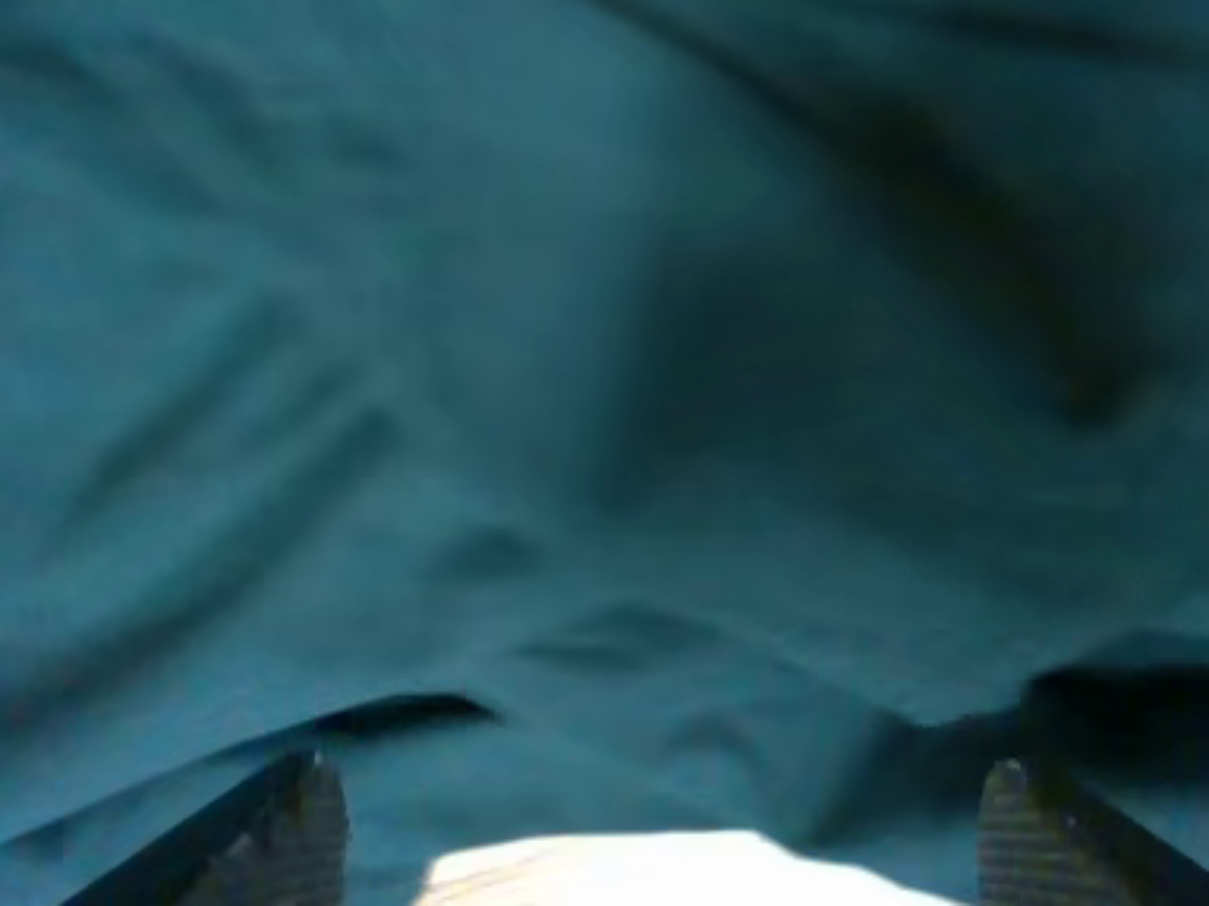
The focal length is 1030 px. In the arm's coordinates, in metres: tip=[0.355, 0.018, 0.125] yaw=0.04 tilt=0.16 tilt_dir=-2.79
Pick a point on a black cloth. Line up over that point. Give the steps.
Black cloth: pixel (650, 375)
Where the gripper would land: (756, 327)
Error right in the picture ≈ -0.022 m
Error up in the picture ≈ -0.012 m
Picture right, in the arm's axes = (cos(yaw), sin(yaw)) = (cos(0.04), sin(0.04)) = (0.999, 0.040)
Picture up, in the arm's axes = (-sin(yaw), cos(yaw)) = (-0.040, 0.999)
Move = error right × picture right + error up × picture up = -0.022 × (0.999, 0.040) + (-0.012) × (-0.040, 0.999) = (-0.021, -0.013) m
Goal = tip + move = (0.355, 0.018) + (-0.021, -0.013) = (0.334, 0.005) m
Distance to move = √((-0.021)² + (-0.013)²) = 0.025 m
Lined up to begin with (within 0.02 m)? 0.025 ≥ 0.02, so no
